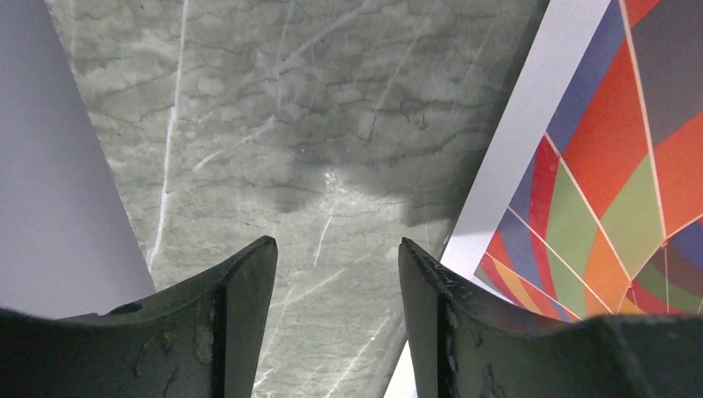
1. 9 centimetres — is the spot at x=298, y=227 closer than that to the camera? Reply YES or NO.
NO
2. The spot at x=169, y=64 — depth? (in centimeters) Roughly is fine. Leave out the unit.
13
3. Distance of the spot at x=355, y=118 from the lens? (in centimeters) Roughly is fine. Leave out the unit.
14
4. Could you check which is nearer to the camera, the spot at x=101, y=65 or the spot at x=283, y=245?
spot at x=101, y=65
